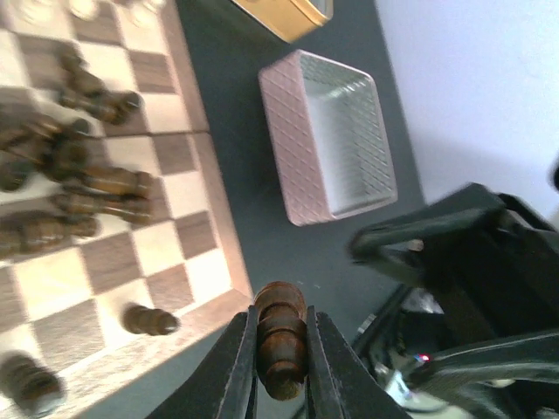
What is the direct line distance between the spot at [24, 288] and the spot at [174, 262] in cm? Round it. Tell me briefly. ~8 centimeters
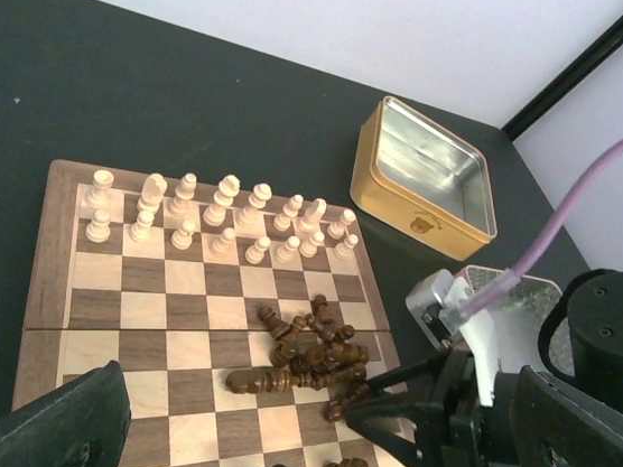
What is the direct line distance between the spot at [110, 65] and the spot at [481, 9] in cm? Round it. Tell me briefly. ~56 centimeters
